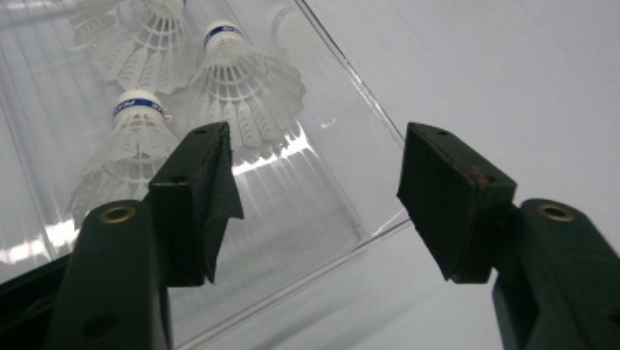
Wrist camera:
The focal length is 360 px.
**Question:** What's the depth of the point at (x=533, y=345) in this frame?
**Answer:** Roughly 6.2 centimetres

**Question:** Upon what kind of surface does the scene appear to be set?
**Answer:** The scene is set on a plain, pale grey or white surface.

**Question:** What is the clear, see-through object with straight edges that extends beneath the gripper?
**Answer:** A transparent plastic container

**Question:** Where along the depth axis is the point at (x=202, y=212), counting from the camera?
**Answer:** Roughly 8.5 centimetres

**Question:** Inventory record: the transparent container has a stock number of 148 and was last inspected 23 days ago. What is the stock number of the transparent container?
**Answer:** Stock number 148

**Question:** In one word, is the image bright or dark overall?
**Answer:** Bright

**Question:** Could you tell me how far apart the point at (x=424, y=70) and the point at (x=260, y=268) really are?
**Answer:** Roughly 18.9 centimetres

